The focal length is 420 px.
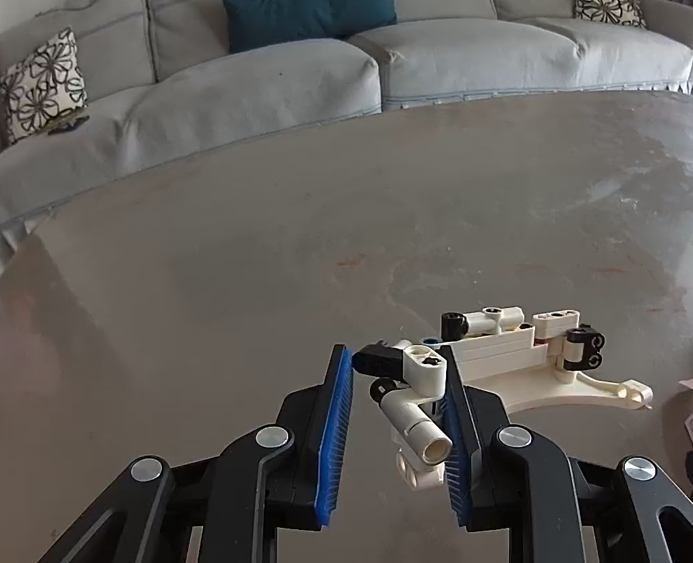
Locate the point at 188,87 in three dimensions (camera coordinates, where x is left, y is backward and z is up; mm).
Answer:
(471, -1050, 551)

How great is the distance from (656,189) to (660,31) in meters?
1.860

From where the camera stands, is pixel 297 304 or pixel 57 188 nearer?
pixel 297 304

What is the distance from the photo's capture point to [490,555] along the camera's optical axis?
15.3 centimetres

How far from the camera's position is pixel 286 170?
470mm

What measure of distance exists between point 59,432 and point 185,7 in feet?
5.437

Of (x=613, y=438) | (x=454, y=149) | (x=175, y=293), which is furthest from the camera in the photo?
(x=454, y=149)

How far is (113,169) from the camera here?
1.030 metres

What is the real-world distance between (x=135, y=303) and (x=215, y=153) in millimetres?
299

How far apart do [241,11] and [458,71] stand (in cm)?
81.4

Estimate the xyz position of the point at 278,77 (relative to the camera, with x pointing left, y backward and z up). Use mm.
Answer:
(201, -1050, 564)

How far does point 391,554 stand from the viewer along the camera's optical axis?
164mm

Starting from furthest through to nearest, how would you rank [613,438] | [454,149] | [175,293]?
1. [454,149]
2. [175,293]
3. [613,438]

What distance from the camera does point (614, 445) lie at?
17.6 centimetres

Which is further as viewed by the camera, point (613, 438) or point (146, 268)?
point (146, 268)

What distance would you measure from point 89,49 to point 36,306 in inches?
59.36

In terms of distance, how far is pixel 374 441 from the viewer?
0.212 metres

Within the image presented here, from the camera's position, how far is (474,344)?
5.14 inches

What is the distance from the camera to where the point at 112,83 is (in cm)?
134.8

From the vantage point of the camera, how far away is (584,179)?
1.210 ft

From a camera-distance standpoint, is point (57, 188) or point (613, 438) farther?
point (57, 188)

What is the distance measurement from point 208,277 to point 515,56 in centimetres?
123.2

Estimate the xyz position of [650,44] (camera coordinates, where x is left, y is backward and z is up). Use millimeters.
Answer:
(-1208, -1138, 960)
